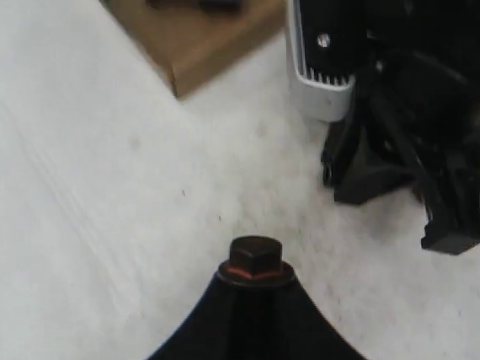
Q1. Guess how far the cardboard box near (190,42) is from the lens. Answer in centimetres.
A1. 44.0 cm

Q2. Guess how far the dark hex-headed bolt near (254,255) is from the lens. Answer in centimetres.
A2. 10.1 cm

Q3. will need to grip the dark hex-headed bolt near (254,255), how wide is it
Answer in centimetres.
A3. 1.3 cm

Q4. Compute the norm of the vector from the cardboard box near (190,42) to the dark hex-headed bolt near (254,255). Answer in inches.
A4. 15.1 in

